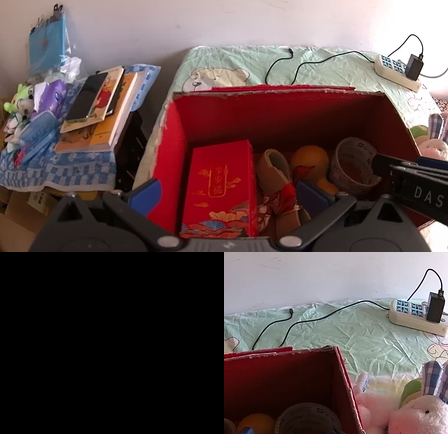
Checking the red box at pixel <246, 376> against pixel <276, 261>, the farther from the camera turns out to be pixel <276, 261>.
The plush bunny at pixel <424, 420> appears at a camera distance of 17.9 cm.
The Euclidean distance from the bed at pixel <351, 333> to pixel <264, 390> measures 25.4 cm.
